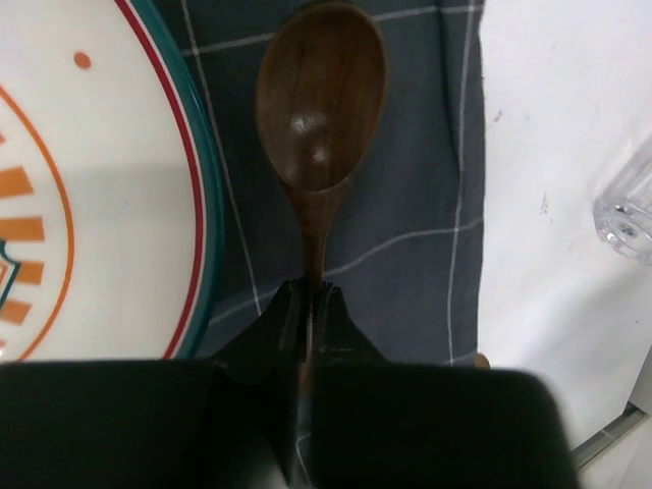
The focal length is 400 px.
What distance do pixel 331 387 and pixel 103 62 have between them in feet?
0.308

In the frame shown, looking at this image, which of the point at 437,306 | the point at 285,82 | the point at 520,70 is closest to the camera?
the point at 285,82

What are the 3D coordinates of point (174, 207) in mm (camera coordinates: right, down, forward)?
(-42, -11, 110)

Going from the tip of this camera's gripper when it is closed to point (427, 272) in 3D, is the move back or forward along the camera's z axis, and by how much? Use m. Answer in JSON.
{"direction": "forward", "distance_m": 0.042}

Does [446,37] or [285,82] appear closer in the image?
[285,82]

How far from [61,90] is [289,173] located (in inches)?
2.30

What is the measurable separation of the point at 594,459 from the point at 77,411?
2.026 ft

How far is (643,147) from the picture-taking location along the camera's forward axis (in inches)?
9.96

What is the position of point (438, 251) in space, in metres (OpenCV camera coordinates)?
(0.052, 0.001, 0.186)

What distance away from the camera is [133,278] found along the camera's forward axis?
0.117 metres

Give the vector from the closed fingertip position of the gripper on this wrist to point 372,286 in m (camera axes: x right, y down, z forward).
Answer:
(0.027, 0.001, 0.033)

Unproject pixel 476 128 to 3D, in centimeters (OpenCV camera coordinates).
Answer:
(5.9, -4.7, 15.6)

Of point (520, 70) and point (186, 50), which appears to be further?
point (520, 70)

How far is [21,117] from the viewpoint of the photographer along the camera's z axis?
0.317 ft

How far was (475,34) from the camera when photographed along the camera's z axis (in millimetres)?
138

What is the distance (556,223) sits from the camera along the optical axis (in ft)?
0.790

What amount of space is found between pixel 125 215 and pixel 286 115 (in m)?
0.052

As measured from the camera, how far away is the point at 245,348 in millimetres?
86

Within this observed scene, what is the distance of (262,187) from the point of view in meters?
0.138

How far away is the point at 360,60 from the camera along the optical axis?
0.106 m

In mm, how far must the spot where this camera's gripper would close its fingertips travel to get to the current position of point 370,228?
40

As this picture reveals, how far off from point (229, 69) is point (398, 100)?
0.205 ft

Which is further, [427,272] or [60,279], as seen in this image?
[427,272]

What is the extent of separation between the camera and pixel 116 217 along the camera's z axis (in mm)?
111

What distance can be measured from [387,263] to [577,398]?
322mm

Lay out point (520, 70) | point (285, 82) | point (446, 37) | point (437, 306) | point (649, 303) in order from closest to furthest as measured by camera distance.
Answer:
point (285, 82), point (446, 37), point (520, 70), point (437, 306), point (649, 303)

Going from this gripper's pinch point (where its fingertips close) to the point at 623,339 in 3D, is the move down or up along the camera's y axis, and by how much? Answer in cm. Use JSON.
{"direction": "down", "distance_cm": 7.0}
